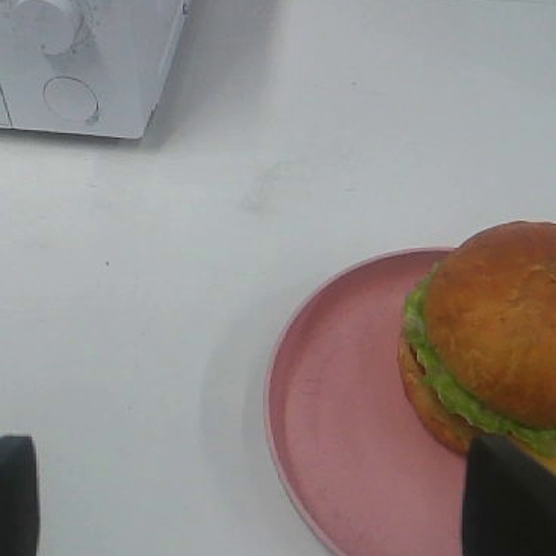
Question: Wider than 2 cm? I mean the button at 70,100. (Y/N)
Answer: Y.

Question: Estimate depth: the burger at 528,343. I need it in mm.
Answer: Close to 303 mm.

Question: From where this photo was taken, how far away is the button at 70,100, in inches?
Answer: I'd estimate 20 in.

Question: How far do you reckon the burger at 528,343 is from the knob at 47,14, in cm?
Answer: About 32 cm, straight-line.

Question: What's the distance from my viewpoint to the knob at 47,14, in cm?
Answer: It's 43 cm away.

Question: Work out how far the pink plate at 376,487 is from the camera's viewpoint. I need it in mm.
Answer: The depth is 363 mm.

